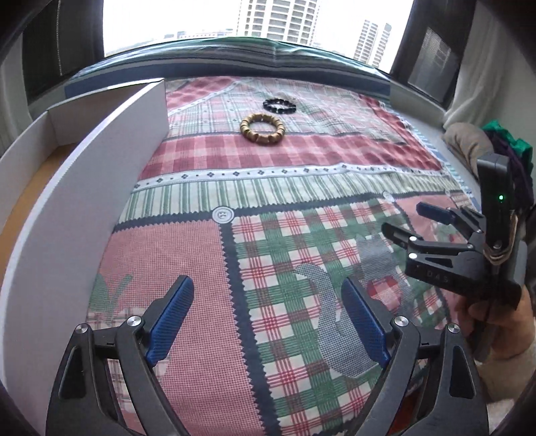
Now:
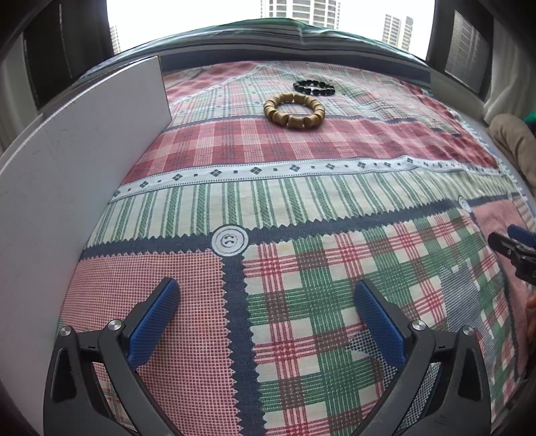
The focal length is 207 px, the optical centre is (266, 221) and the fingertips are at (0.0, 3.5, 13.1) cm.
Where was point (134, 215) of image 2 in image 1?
[157, 200]
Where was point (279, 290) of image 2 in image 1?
[253, 240]
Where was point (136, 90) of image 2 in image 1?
[150, 110]
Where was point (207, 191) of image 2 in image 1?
[206, 186]
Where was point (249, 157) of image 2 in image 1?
[231, 164]
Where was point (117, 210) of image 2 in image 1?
[142, 197]
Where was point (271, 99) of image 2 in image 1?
[245, 119]
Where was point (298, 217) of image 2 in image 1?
[262, 202]
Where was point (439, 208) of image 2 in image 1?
[361, 199]
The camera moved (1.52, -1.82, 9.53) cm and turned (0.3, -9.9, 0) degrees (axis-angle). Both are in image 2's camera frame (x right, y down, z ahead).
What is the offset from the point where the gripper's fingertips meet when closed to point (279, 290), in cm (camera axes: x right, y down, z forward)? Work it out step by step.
Match in image 1: (253, 240)
Lens distortion: small
Without the rotation = (253, 240) rotated by (-0.3, 9.9, 0) degrees = (289, 241)
Parallax in y = 241 − 290 = -49 px
Pixels from centre = 241 − 221 = 20 px
Depth = (focal length × move down − pixels from centre × move ahead) ÷ parallax = (207 × (-1.82) − 20 × 9.53) ÷ (-49) = (-376.74 − 190.6) ÷ (-49) = -567.34 ÷ (-49) = 11.6 cm
Right of the camera ≈ 0.8 cm
Down from the camera ≈ 4.0 cm
From the fingertips = (right, down, depth) − fingertips = (0.8, 4.0, 11.6) − (0.0, 3.5, 13.1) = (0.8, 0.5, -1.5) cm
If I closed now, would that point be between the fingertips? yes
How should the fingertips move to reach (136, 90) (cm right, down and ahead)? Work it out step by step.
Match in image 1: (150, 110)
Lens distortion: too large to triangulate
Estimated depth ≈ 14.9 cm
Right of the camera ≈ -13.3 cm
Down from the camera ≈ -13.4 cm
From the fingertips = (right, down, depth) − fingertips = (-13.3, -13.4, 14.9) − (0.0, 3.5, 13.1) = (-13.3, -16.9, 1.8) cm
If I closed now, would that point be between the fingertips? no
